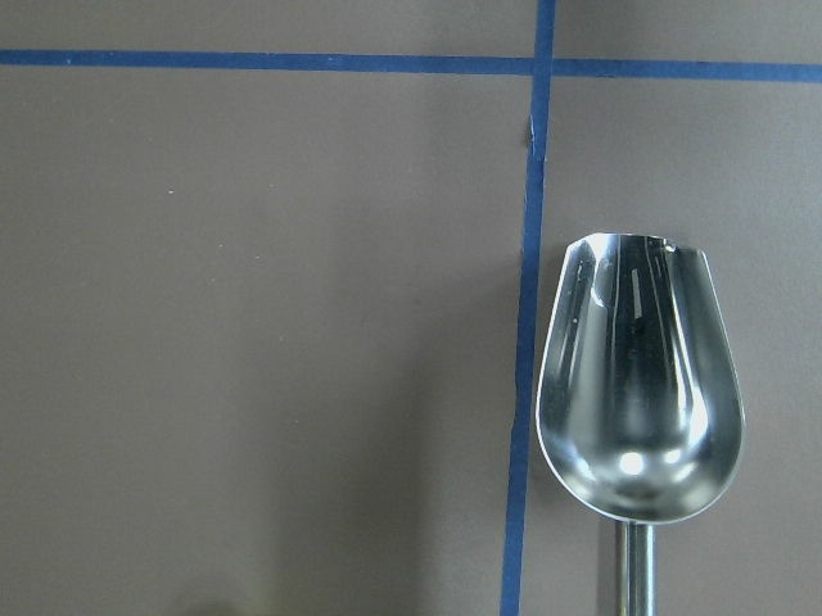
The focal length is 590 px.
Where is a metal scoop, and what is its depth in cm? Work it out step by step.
Location: (638, 384)
Edge pixels: (536, 424), (743, 424)
Apparent span = 743 − 536 = 207 px
Physical span ≈ 10.1 cm
Depth = focal length × physical span / apparent span = 590 × 10.1 / 207 = 28.8 cm
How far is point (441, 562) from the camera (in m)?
0.332
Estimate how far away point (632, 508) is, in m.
0.285
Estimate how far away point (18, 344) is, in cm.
35.8
